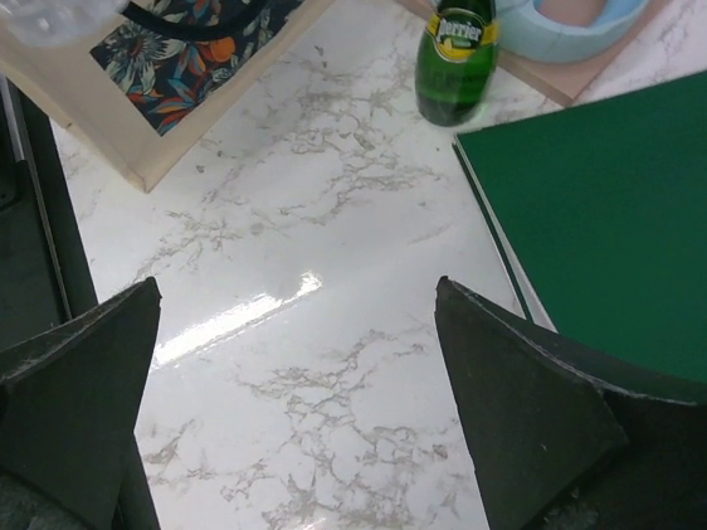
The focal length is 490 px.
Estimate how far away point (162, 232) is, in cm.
48.5
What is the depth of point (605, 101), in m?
0.45
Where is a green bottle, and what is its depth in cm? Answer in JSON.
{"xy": [457, 61], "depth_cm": 38.7}
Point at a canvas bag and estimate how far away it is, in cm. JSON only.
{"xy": [137, 108], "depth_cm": 45.7}
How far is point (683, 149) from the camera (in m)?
0.40
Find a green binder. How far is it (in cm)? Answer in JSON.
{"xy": [590, 190], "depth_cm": 40.0}
